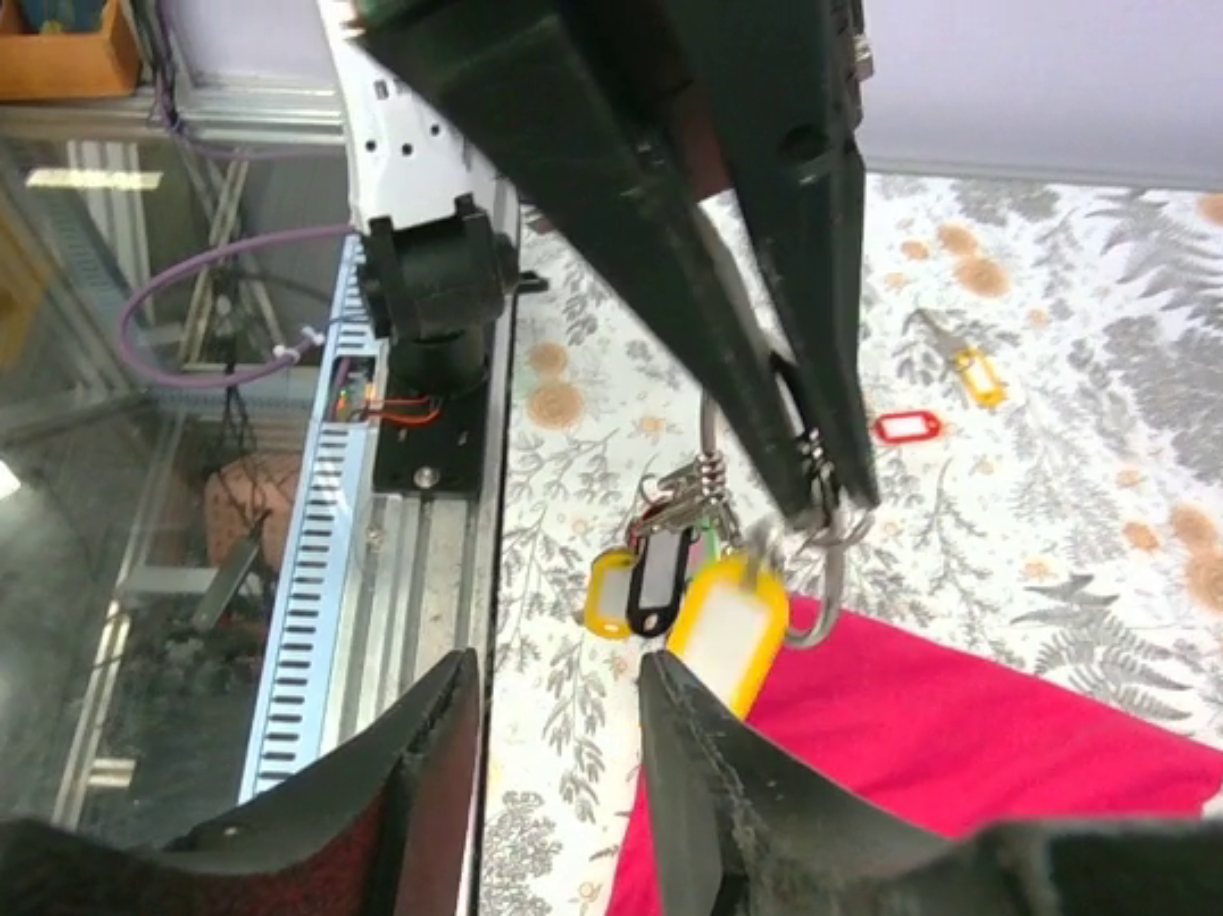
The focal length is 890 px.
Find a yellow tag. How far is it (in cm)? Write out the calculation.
Location: (726, 637)
Endpoints: (681, 607), (775, 653)
Apparent size = √((775 - 681)² + (653 - 607)²) = 105 px
Actual size ≈ 2.2 cm
Distance = focal length · actual size / apparent size = 890 · 2.2 / 105 = 18.6 cm
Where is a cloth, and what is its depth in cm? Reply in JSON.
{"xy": [953, 739], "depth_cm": 50.1}
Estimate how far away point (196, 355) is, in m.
0.624
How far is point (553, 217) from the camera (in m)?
0.142
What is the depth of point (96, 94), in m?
0.730
